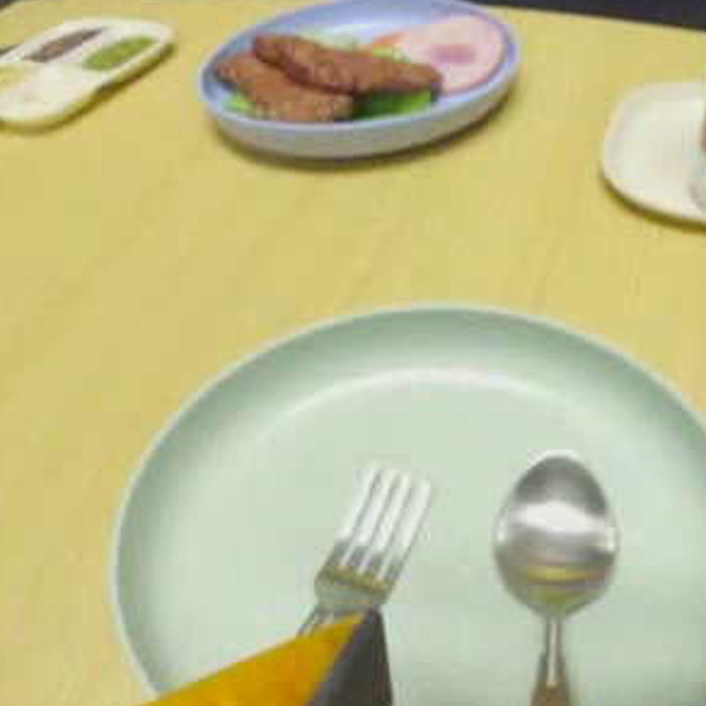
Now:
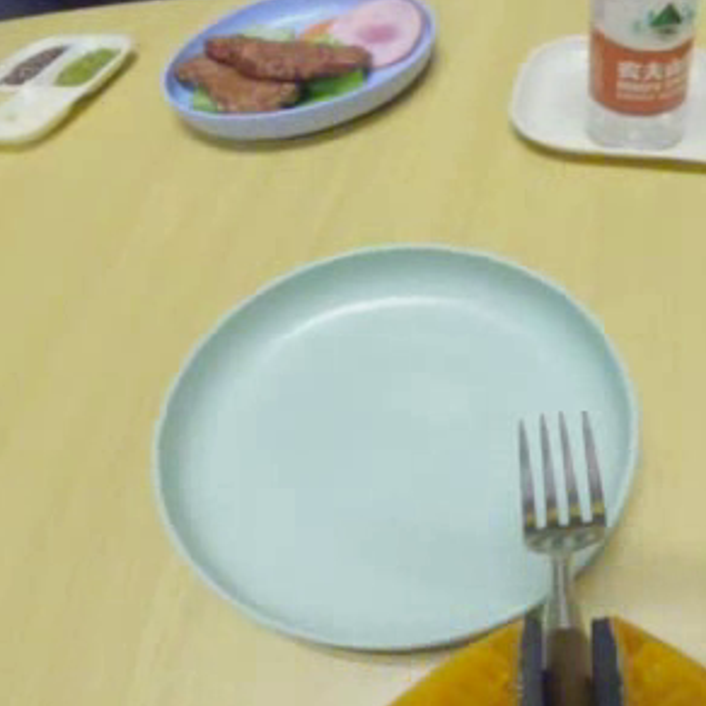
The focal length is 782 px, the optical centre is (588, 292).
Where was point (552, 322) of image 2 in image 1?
[648, 425]
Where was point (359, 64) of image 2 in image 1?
[426, 84]
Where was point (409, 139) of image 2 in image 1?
[479, 177]
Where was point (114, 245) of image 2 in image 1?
[111, 259]
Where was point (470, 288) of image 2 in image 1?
[545, 370]
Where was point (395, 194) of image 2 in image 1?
[456, 240]
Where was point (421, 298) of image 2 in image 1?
[480, 375]
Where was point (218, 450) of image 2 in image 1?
[196, 541]
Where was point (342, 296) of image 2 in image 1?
[379, 360]
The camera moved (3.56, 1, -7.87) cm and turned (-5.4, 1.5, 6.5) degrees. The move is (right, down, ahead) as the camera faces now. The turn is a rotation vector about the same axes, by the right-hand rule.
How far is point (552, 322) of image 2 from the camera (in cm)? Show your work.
In image 1: (648, 425)
Lens distortion: too large to triangulate
Estimated depth ≈ 35.9 cm
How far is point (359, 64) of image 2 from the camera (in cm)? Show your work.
In image 1: (426, 84)
Lens distortion: too large to triangulate
Estimated depth ≈ 51.7 cm
